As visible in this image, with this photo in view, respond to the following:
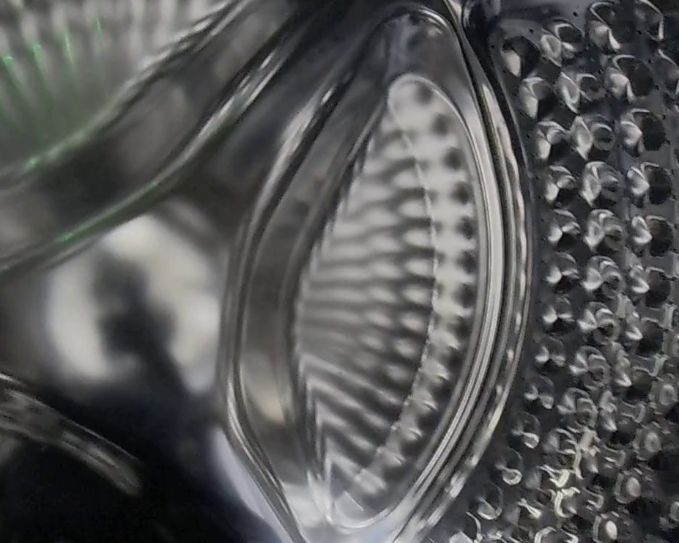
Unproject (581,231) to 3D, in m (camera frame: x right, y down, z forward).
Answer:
(0.143, -0.028, 0.217)

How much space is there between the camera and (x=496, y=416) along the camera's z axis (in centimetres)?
24.8

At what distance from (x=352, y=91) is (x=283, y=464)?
19.9cm

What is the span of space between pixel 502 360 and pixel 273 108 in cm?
21.2

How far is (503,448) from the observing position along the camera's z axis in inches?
9.20

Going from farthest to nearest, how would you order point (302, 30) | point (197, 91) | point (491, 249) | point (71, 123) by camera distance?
point (491, 249)
point (302, 30)
point (197, 91)
point (71, 123)

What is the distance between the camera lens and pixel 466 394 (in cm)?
25.9

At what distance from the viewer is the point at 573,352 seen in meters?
0.218

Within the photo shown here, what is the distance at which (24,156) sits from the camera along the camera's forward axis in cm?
12.1

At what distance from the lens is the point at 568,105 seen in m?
0.208

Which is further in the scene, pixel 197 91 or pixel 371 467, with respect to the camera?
pixel 371 467

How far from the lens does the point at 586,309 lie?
213 mm

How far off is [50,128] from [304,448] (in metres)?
0.201

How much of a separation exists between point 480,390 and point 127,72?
27.7cm

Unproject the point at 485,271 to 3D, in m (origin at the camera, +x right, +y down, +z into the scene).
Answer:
(0.103, -0.002, 0.271)

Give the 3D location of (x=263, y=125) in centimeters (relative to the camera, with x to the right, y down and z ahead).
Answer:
(-3.1, -6.5, 16.5)

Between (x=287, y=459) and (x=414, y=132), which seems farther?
(x=414, y=132)

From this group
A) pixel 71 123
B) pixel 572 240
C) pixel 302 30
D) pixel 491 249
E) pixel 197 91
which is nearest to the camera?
pixel 71 123

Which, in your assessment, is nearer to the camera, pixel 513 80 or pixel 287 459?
pixel 287 459

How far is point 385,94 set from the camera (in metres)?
0.219

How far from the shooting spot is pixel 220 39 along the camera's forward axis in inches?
6.35

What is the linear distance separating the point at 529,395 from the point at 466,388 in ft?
0.146

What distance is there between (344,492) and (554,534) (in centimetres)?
13.4
